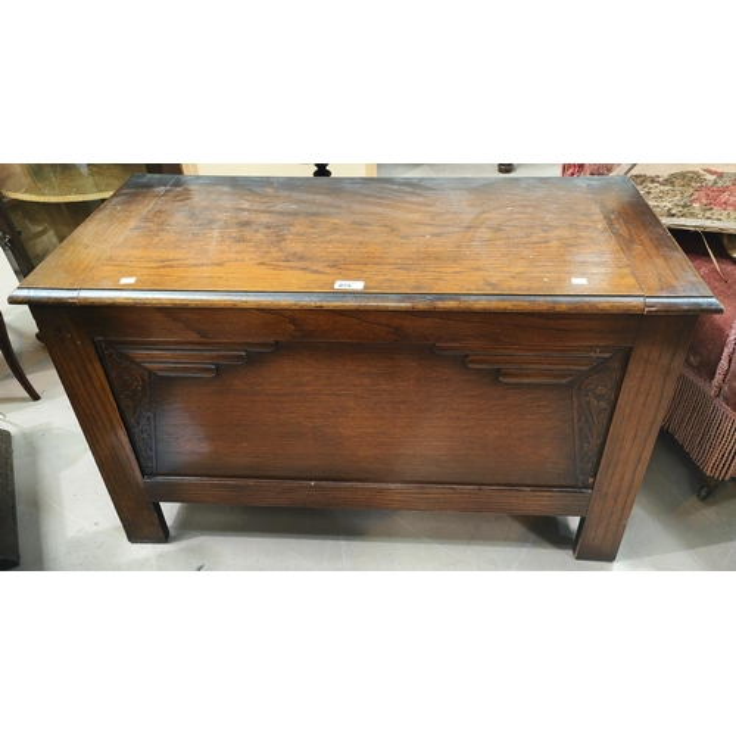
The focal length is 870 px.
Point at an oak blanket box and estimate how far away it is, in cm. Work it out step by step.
Pixel: (370, 345)
Edges: (46, 339), (682, 351)
Size in pixels = sqrt((682 - 46)^2 + (351 - 339)^2) = 636 px
Actual size: about 102.3 cm
Depth = focal length * actual size / size in pixels = 870 * 102.3 / 636 = 139.9 cm
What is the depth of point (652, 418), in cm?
137.3
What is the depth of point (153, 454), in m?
1.51
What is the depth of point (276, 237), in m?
1.43
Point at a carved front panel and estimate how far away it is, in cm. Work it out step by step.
Pixel: (364, 411)
Edges: (117, 398), (607, 420)
Size in pixels = sqrt((607 - 117)^2 + (420 - 398)^2) = 490 px
Actual size: about 80.2 cm
Depth = focal length * actual size / size in pixels = 870 * 80.2 / 490 = 142.4 cm
